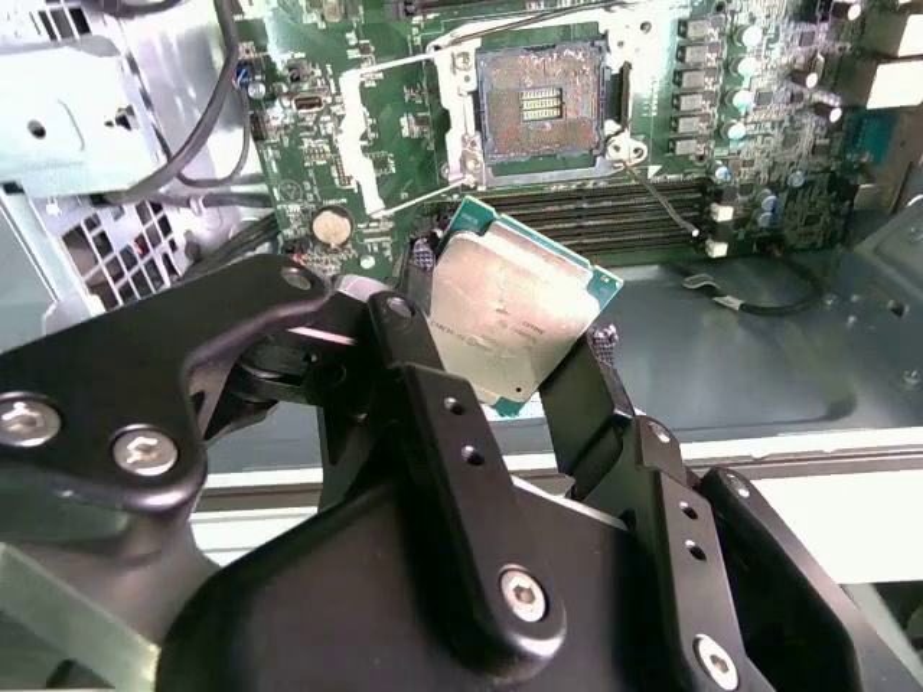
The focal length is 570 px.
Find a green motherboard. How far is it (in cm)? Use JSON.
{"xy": [558, 111], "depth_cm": 27.1}
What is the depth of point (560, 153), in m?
0.282
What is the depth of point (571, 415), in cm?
14.4
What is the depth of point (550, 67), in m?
0.259
